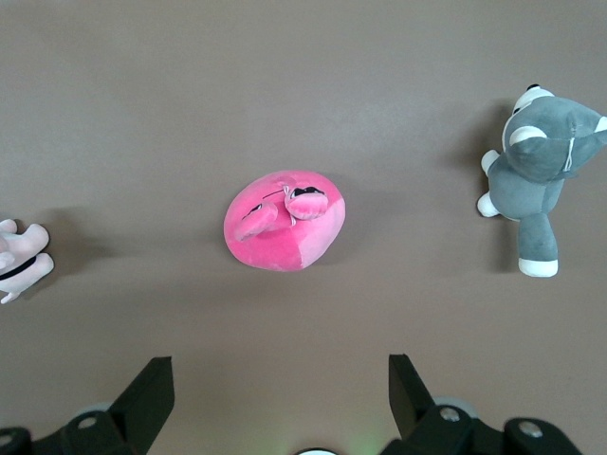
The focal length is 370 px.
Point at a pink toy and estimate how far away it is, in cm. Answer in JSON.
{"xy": [283, 222], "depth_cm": 48.3}
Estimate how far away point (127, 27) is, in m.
0.597
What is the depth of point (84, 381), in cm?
69.4
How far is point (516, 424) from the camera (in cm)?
9.9
